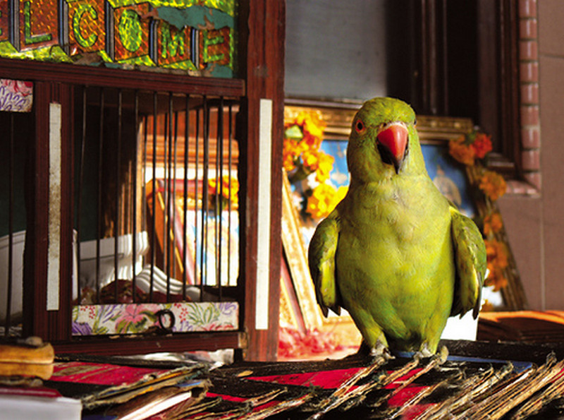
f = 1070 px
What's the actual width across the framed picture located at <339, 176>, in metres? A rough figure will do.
About 0.20 metres
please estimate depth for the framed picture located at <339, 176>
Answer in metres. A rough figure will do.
About 0.97 metres
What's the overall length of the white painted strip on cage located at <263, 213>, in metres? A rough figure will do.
About 0.16 metres
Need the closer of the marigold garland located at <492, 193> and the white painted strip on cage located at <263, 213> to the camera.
The white painted strip on cage
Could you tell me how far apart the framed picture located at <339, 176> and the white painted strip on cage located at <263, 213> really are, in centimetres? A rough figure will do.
About 24 centimetres
